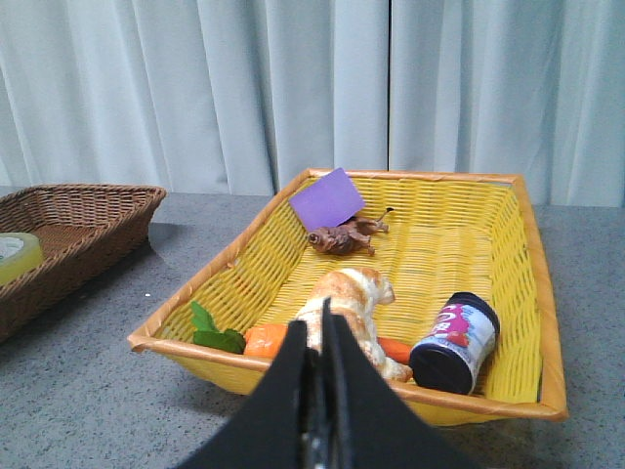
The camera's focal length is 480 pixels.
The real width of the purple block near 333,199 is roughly 8 cm.
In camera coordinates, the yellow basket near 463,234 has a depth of 59 cm.
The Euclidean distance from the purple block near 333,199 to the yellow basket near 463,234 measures 17 cm.
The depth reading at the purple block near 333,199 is 57 cm.
